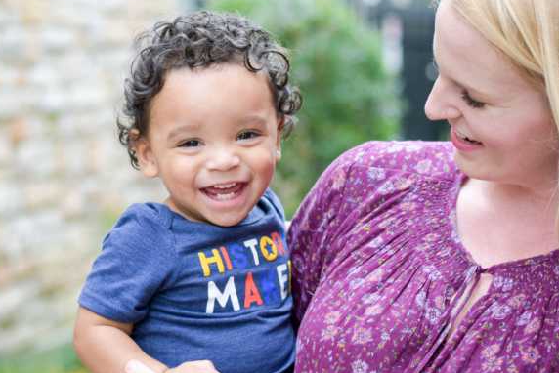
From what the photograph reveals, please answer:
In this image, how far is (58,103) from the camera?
652 centimetres

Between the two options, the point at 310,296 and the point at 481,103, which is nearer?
the point at 481,103

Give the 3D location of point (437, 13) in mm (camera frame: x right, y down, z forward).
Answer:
(293, -322, 2016)

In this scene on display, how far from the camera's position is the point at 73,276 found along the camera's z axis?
6.76 meters

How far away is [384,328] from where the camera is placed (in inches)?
79.1

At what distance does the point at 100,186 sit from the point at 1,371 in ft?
5.00

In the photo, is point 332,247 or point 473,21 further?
point 332,247

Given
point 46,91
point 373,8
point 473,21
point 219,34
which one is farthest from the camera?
point 373,8

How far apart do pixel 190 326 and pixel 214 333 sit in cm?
5

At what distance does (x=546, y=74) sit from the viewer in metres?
1.86

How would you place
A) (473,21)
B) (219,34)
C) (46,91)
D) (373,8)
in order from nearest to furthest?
(473,21)
(219,34)
(46,91)
(373,8)

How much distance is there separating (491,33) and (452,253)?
45 cm

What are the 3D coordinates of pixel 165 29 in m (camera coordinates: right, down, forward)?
(-0.24, -0.33, 2.29)

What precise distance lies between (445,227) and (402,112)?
23.1 feet

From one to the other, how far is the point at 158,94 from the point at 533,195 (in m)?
0.78

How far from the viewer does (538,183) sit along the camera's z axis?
209cm

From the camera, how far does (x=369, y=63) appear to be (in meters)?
6.82

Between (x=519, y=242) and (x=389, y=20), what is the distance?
802 centimetres

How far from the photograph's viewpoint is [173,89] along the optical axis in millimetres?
2202

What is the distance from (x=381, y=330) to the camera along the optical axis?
6.59ft

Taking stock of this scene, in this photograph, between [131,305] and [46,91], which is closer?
[131,305]

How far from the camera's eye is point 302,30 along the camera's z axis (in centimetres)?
649

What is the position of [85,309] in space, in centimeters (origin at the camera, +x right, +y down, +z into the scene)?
(-39, 25, 220)
